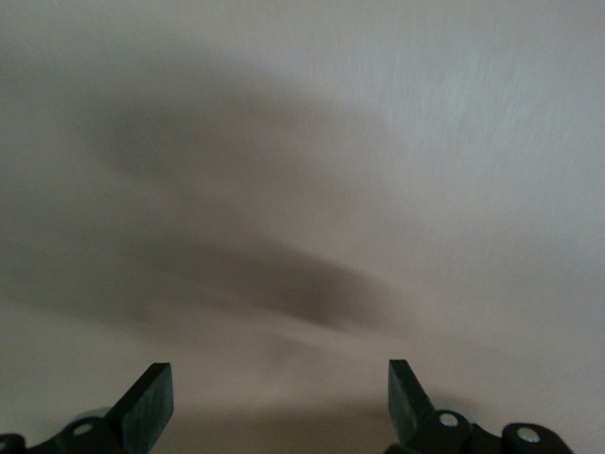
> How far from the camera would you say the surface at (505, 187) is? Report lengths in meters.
0.173 meters
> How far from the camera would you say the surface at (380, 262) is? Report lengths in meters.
0.187 meters
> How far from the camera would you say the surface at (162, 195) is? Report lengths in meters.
0.176 meters
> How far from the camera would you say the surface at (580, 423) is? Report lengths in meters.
0.221 meters
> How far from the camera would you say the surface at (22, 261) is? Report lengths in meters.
0.190 meters
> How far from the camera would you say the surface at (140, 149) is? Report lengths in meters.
0.169 meters
